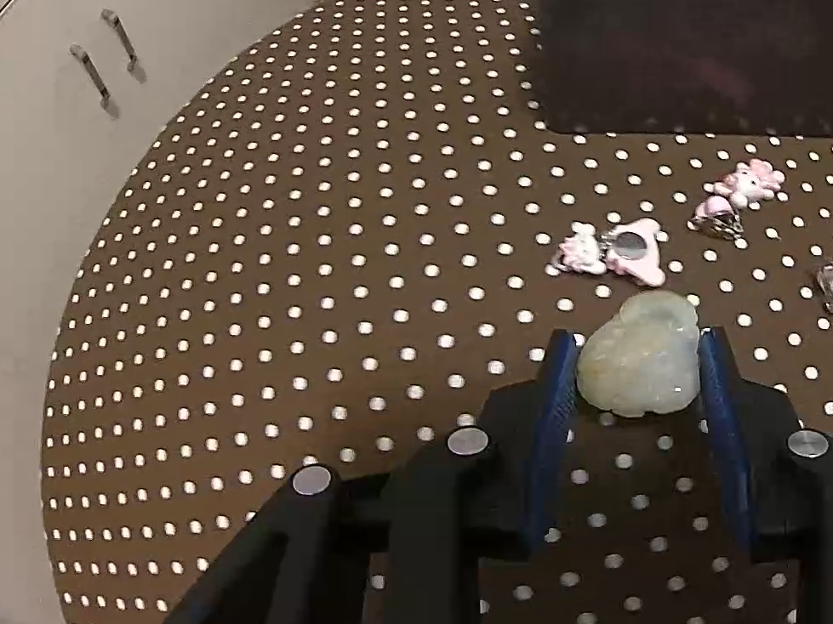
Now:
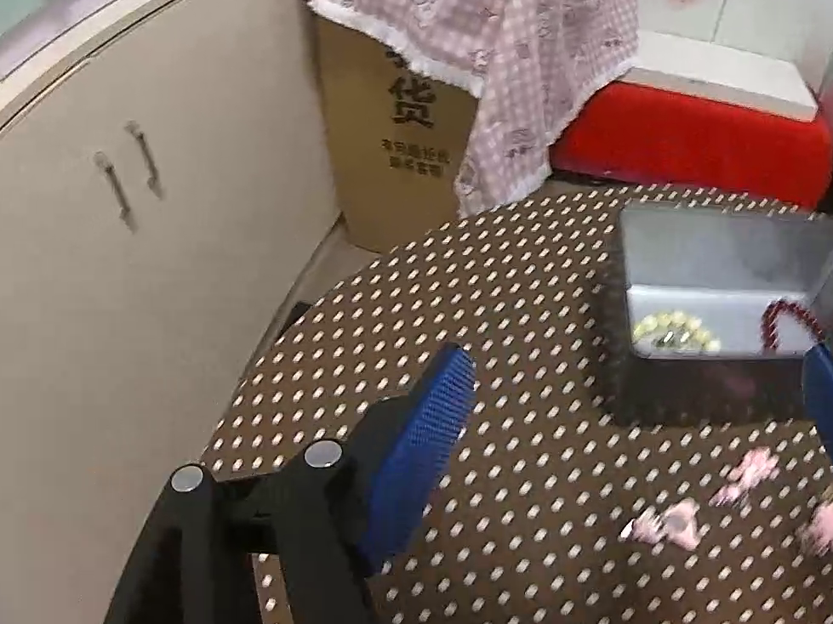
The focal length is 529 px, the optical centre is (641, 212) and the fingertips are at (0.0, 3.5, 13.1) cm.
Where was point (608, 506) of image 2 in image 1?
[531, 228]
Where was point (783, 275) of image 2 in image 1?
out of view
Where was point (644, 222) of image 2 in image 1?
out of view
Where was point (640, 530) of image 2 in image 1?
[576, 256]
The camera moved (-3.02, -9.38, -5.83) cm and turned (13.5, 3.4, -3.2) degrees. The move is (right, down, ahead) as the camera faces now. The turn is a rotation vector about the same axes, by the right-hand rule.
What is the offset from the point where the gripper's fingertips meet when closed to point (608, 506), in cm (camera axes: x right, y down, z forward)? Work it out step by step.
In image 1: (531, 228)
Lens distortion: too large to triangulate
Depth by eye ≈ 21.5 cm
Right of the camera ≈ -1.5 cm
Down from the camera ≈ 13.5 cm
From the fingertips = (right, down, depth) - fingertips = (-1.5, 13.5, 21.5) - (0.0, 3.5, 13.1) = (-1.5, 10.0, 8.4) cm
If I closed now, would that point be between the fingertips? no
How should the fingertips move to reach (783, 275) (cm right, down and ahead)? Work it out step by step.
In image 1: out of view, so can't triangulate
Depth by eye ≈ 32.3 cm
Right of the camera ≈ 8.9 cm
Down from the camera ≈ 3.9 cm
From the fingertips = (right, down, depth) - fingertips = (8.9, 3.9, 32.3) - (0.0, 3.5, 13.1) = (8.9, 0.4, 19.2) cm
If I closed now, would that point be between the fingertips? no
